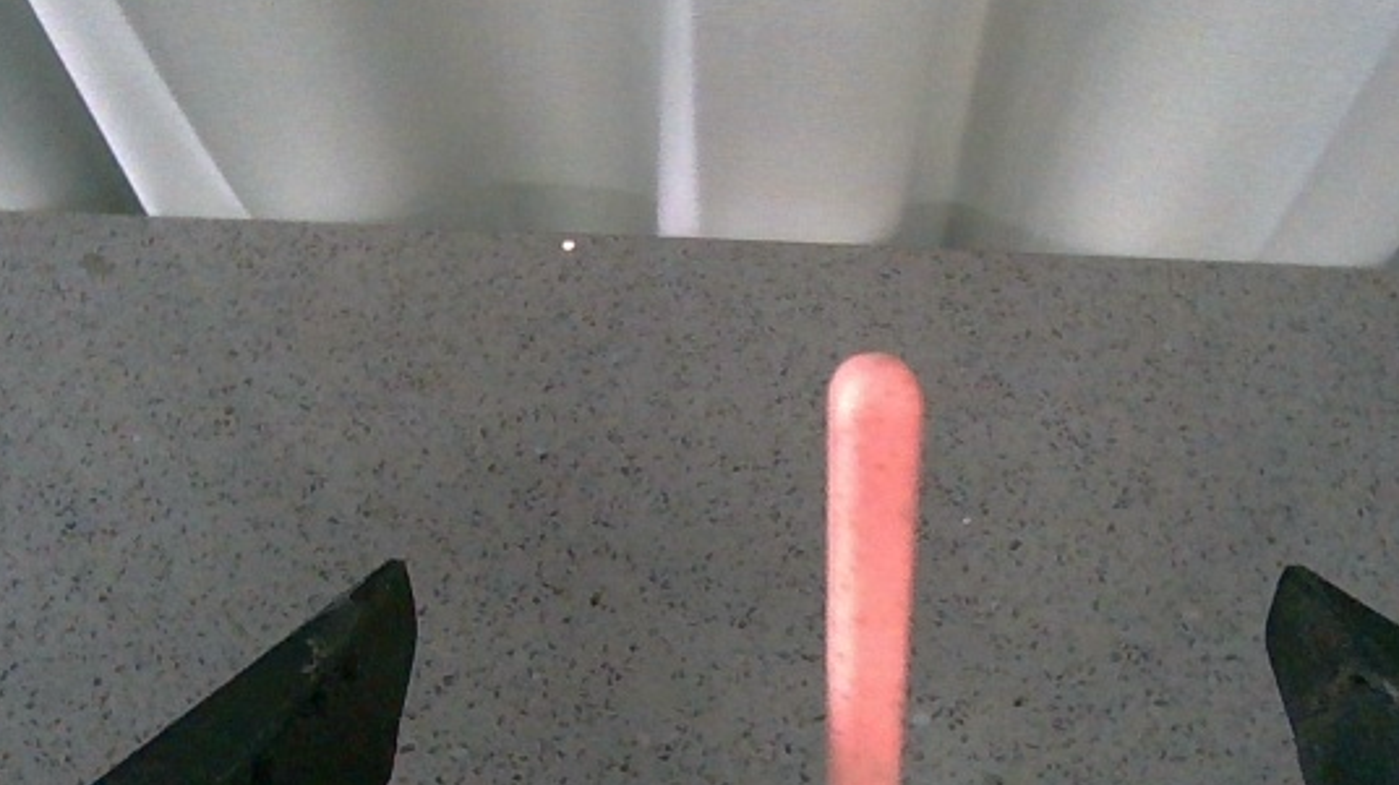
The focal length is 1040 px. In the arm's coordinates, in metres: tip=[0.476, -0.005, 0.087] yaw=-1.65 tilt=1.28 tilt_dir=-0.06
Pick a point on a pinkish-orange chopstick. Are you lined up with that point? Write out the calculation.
Pinkish-orange chopstick: pixel (873, 655)
Going straight down, the gripper lands at: (817, 587)
Offset right in the image ≈ 0.004 m
Offset up in the image ≈ -0.010 m
Image right, in the arm's axes = (cos(yaw), sin(yaw)) = (cos(-1.65), sin(-1.65)) = (-0.079, -0.997)
Image up, in the arm's axes = (-sin(yaw), cos(yaw)) = (0.997, -0.079)
Move = offset right × image right + offset up × image up = 0.004 × (-0.079, -0.997) + (-0.010) × (0.997, -0.079) = (-0.010, -0.003) m
Goal = tip + move = (0.476, -0.005) + (-0.010, -0.003) = (0.466, -0.008) m
Length of the move = √((-0.010)² + (-0.003)²) = 0.010 m
Lined up (within 0.02 m)? 0.010 < 0.02, so yes
